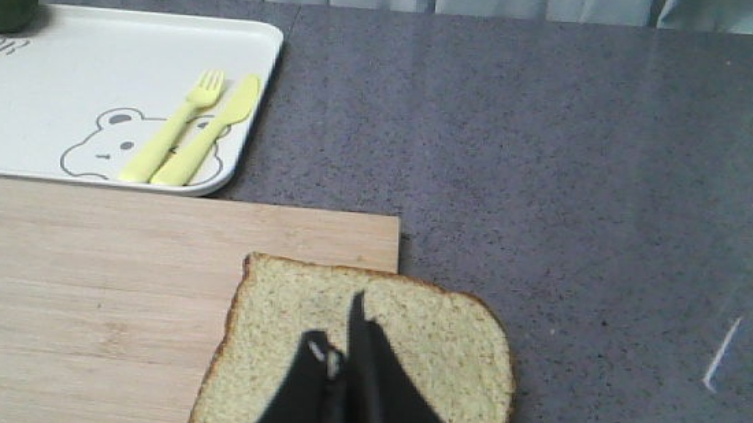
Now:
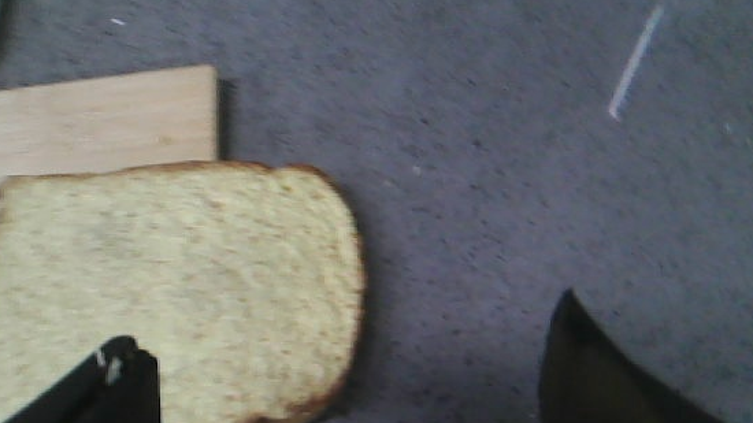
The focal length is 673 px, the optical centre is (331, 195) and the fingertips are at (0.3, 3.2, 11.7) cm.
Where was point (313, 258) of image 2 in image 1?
[475, 361]
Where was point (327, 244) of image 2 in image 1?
[486, 354]
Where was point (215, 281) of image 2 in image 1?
[399, 356]
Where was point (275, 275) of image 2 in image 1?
[445, 365]
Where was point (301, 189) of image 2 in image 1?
[468, 311]
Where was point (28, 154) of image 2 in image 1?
[259, 246]
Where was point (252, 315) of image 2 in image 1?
[426, 387]
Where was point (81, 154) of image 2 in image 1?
[299, 254]
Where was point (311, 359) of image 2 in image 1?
out of view
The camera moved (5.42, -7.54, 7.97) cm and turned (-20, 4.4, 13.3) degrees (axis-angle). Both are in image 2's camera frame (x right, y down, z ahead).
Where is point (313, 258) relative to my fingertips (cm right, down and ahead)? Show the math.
In image 1: (475, 361)
Lens distortion: small
Without the rotation = (475, 361) rotated by (20, -4.4, -13.3) degrees = (426, 93)
Disparity in y = 93 - 258 = -165 px
Pixels from centre = 93 - 195 = -102 px
Depth = (focal length * move down - pixels from centre * move ahead) / disparity = (673 * (-7.54) - (-102) * 7.97) / (-165) = (-5074.42 - (-812.94)) / (-165) = -4261.48 / (-165) = 25.8 cm
Right of the camera = (x - centre x) * depth / focal length = (313 - 331) * 25.8 / 673 = -0.7 cm
Down from the camera = (y - centre y) * depth / focal length = (258 - 195) * 25.8 / 673 = 2.4 cm
Offset = (right, down, depth) - fingertips = (-0.7, 2.4, 25.8) - (0.3, 3.2, 11.7) = (-1.0, -0.8, 14.1) cm
If I closed now, would that point be between the fingertips? no
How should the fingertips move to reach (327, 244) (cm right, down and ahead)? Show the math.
In image 1: (486, 354)
Lens distortion: small
Without the rotation = (486, 354) rotated by (20, -4.4, -13.3) degrees = (435, 84)
Disparity in y = 84 - 244 = -160 px
Pixels from centre = 84 - 195 = -111 px
Depth = (focal length * move down - pixels from centre * move ahead) / disparity = (673 * (-7.54) - (-111) * 7.97) / (-160) = (-5074.42 - (-884.67)) / (-160) = -4189.75 / (-160) = 26.2 cm
Right of the camera = (x - centre x) * depth / focal length = (327 - 331) * 26.2 / 673 = -0.2 cm
Down from the camera = (y - centre y) * depth / focal length = (244 - 195) * 26.2 / 673 = 1.9 cm
Offset = (right, down, depth) - fingertips = (-0.2, 1.9, 26.2) - (0.3, 3.2, 11.7) = (-0.5, -1.3, 14.5) cm
If I closed now, would that point be between the fingertips? no
